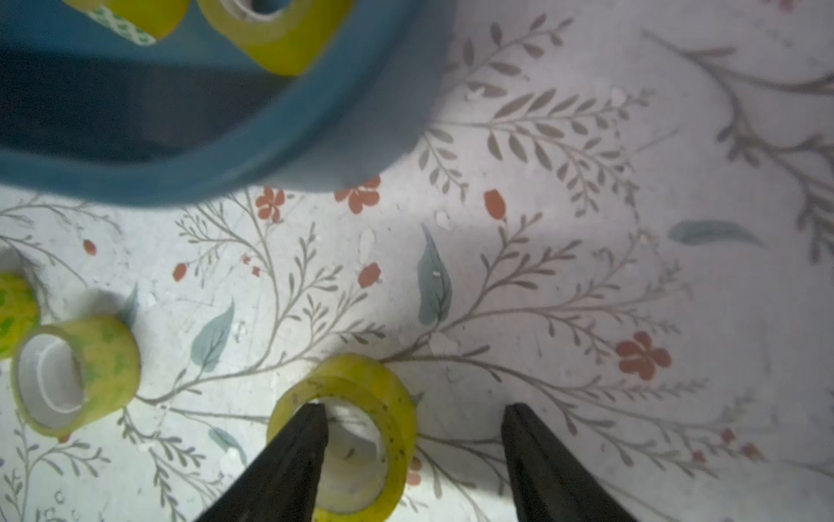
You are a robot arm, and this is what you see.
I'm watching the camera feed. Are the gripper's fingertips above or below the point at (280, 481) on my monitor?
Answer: above
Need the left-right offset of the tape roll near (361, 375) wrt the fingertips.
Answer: left: 0.018 meters
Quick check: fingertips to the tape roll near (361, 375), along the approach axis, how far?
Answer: 0.007 meters
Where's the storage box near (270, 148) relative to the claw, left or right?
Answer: left
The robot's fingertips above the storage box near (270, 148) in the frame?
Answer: no
